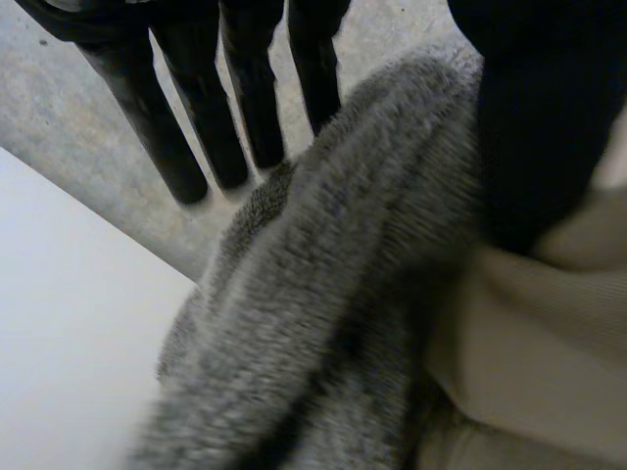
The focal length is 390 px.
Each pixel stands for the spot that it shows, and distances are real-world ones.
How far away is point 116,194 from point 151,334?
169mm

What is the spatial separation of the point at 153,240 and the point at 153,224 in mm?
19

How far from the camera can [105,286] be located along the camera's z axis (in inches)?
15.98

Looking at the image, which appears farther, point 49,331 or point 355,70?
point 355,70

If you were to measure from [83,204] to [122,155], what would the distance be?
7.3cm

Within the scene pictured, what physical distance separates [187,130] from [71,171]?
0.462 feet

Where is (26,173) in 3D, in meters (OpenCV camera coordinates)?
(-0.318, -0.071, 0.422)

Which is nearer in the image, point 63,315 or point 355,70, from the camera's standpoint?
point 63,315

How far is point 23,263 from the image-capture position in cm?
37.7

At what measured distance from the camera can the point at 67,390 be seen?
0.373 meters

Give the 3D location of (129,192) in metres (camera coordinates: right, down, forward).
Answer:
(-0.216, -0.054, 0.448)

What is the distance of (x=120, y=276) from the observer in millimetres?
416

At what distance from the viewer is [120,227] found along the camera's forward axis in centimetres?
45.3

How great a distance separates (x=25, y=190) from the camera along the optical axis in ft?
1.348

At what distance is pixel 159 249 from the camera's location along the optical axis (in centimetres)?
46.1

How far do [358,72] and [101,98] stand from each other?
29.6cm

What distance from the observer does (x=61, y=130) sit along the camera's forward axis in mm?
430

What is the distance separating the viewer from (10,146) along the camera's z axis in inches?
16.78

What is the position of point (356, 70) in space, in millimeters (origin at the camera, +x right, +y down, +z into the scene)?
(50, -200, 457)

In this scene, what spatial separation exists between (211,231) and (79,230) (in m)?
0.140
